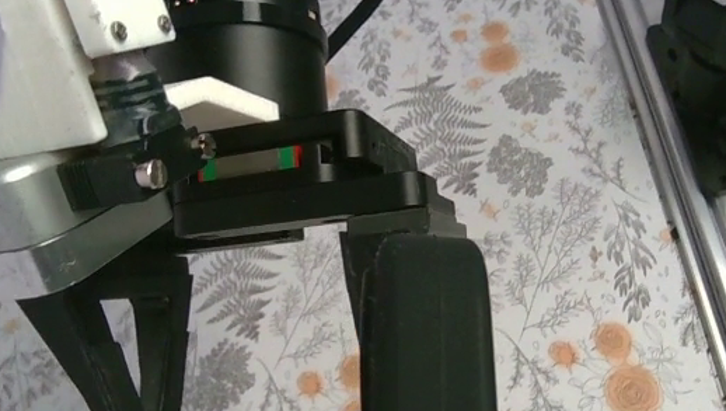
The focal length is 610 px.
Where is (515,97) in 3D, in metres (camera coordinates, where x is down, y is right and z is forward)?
(-0.107, 0.152, 0.596)

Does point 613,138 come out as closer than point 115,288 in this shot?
No

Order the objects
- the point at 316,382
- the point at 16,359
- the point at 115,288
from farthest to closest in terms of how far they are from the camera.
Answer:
1. the point at 16,359
2. the point at 316,382
3. the point at 115,288

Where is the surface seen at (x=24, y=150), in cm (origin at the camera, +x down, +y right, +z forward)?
(-0.9, -5.9, 11.1)

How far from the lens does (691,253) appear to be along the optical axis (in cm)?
46.9

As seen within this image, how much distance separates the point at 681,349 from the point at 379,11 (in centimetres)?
48.7

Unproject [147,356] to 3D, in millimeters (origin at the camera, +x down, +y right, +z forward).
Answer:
(54, -76, 219)

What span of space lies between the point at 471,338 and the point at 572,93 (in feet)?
1.852

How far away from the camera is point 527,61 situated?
617mm

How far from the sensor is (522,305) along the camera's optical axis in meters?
0.482

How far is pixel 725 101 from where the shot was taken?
483 mm

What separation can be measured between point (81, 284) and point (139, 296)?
0.097 feet

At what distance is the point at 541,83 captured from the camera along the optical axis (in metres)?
0.598

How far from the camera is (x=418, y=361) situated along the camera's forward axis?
0.063 metres

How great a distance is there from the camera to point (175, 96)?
0.472ft

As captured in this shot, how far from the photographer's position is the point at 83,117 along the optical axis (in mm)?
108

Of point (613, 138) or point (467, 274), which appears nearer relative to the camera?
point (467, 274)

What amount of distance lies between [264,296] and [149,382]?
1.102ft

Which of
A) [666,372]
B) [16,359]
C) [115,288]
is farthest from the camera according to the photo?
[16,359]

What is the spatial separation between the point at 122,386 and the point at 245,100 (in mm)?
101

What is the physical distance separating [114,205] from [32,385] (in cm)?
53.8

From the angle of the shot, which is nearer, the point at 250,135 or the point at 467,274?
the point at 467,274

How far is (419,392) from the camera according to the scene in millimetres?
61
